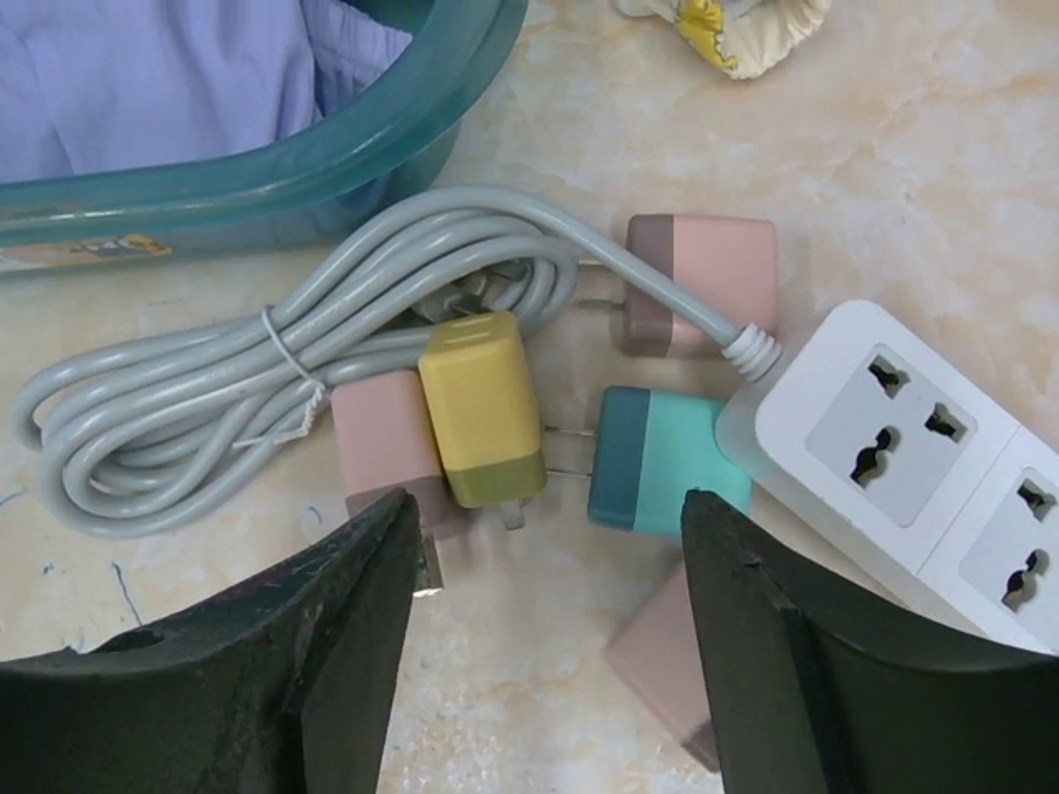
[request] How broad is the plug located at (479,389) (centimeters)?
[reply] 2.7
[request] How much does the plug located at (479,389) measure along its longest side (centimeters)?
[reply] 6.3
